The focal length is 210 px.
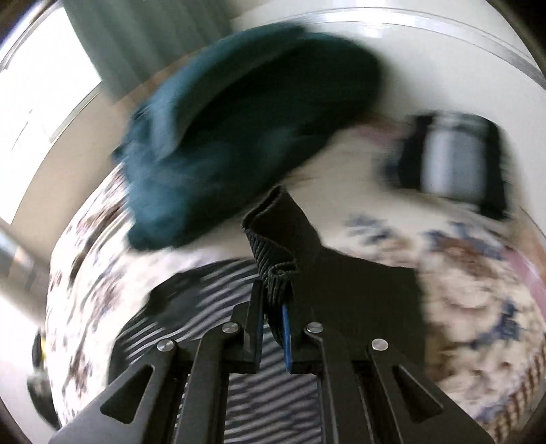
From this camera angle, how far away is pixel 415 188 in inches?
11.23

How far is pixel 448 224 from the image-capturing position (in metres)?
0.234

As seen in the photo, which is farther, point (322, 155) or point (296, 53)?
point (322, 155)

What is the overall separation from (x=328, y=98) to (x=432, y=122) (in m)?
0.216

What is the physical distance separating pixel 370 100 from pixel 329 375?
559 mm

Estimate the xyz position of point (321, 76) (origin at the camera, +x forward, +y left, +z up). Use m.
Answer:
(0.320, -0.095, 0.302)

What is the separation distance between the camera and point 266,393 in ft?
0.651

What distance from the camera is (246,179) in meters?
0.298

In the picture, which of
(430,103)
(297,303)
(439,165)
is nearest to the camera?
(297,303)

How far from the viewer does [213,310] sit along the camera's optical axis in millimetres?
287

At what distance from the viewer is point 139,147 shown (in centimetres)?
35.8

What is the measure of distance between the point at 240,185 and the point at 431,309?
1.008ft

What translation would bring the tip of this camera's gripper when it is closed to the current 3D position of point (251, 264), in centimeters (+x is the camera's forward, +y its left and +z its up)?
(18.6, 3.3, -1.4)

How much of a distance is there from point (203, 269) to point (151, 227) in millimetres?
140

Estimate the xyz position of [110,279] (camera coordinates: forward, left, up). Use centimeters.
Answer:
(52.0, 52.4, -15.7)

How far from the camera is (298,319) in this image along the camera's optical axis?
78mm

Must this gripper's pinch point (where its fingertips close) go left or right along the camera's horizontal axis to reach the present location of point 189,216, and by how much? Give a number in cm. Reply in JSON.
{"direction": "left", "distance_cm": 12.7}

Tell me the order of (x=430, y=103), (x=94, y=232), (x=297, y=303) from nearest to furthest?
1. (x=297, y=303)
2. (x=430, y=103)
3. (x=94, y=232)

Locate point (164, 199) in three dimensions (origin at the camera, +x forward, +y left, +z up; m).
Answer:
(0.313, 0.179, 0.053)

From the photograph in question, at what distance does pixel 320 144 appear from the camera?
395 mm

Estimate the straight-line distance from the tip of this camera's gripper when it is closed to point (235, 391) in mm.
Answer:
192

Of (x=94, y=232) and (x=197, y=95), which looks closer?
(x=197, y=95)

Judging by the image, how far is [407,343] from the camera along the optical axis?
0.164m

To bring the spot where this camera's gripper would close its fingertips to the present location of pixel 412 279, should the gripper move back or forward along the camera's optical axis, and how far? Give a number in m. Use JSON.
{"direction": "forward", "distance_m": 0.091}

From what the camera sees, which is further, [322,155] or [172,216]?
[322,155]

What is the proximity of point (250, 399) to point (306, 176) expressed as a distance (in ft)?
1.233

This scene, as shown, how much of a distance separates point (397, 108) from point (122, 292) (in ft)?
3.013
